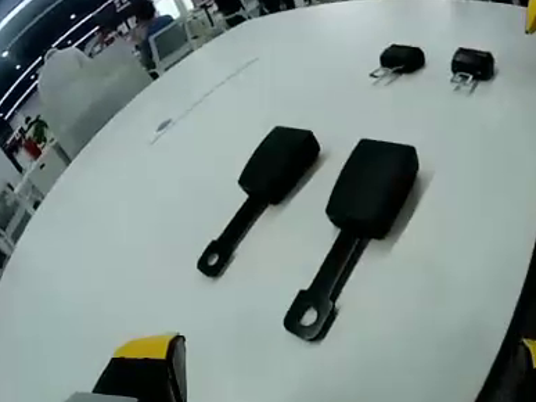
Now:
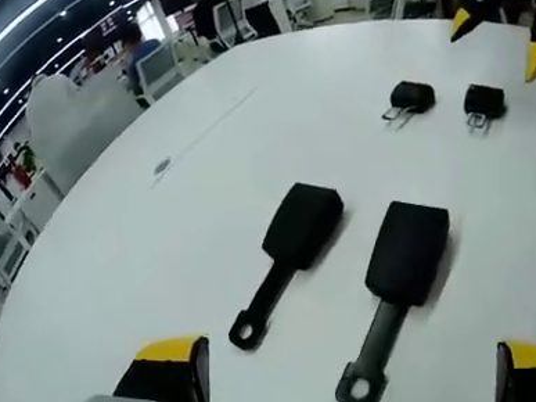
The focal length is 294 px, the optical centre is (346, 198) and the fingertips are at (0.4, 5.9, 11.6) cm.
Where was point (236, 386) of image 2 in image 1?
[197, 315]
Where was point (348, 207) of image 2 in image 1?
[324, 150]
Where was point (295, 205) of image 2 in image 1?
[272, 145]
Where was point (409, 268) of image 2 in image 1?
[370, 199]
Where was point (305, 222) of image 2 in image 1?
[280, 160]
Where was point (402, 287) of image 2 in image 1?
[361, 218]
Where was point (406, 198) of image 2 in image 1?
[375, 137]
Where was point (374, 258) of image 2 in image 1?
[337, 188]
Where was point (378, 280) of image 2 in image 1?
[338, 210]
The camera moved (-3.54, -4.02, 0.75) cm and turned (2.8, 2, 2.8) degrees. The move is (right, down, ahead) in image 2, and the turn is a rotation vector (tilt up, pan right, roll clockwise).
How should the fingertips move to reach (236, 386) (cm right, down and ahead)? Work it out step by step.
Match in image 1: (197, 315)
Lens distortion: noticeable, but triangulation still works here
Corrected for the turn = (197, 315) rotated by (-2.8, -2, -2.8) degrees = (187, 342)
Disparity in x = 187 - 236 = -49 px
Pixels from centre = 187 - 346 = -159 px
Depth = (focal length * move right - pixels from centre * move ahead) / disparity = (294 * (-3.54) - (-159) * 0.75) / (-49) = (-1040.76 - (-119.25)) / (-49) = -921.51 / (-49) = 18.8 cm
Right of the camera ≈ -8.9 cm
Down from the camera ≈ 15.0 cm
Offset = (right, down, depth) - fingertips = (-8.9, 15.0, 18.8) - (0.4, 5.9, 11.6) = (-9.3, 9.1, 7.2) cm
Between the fingers? no
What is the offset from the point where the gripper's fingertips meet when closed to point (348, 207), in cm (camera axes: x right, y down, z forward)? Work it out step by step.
Match in image 1: (324, 150)
Lens distortion: small
Corrected for the turn = (324, 150) rotated by (-2.8, -2, -2.8) degrees = (312, 166)
Disparity in y = 166 - 207 = -41 px
Pixels from centre = 166 - 198 = -32 px
Depth = (focal length * move down - pixels from centre * move ahead) / disparity = (294 * (-4.02) - (-32) * 0.75) / (-41) = (-1181.88 - (-24)) / (-41) = -1157.88 / (-41) = 28.2 cm
Right of the camera = (x - centre x) * depth / focal length = (348 - 346) * 28.2 / 294 = 0.2 cm
Down from the camera = (y - centre y) * depth / focal length = (207 - 198) * 28.2 / 294 = 0.9 cm
Offset = (right, down, depth) - fingertips = (0.2, 0.9, 28.2) - (0.4, 5.9, 11.6) = (-0.2, -5.0, 16.6) cm
Between the fingers? no
